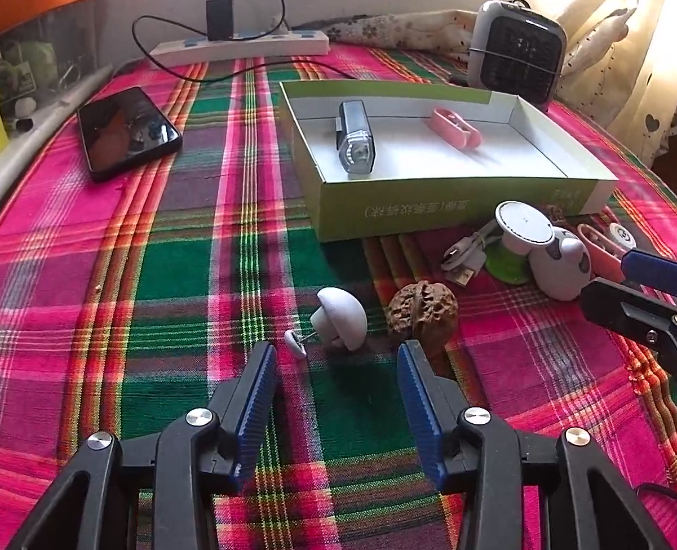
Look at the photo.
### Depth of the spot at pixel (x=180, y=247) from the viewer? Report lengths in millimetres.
176mm.

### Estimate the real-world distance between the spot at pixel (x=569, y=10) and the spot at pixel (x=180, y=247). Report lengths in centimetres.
79.4cm.

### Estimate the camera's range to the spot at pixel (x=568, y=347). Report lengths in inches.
6.1in.

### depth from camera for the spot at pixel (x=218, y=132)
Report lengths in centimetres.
26.1cm.

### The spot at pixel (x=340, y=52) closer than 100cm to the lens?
Yep.

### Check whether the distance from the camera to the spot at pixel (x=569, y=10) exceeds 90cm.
Nope.

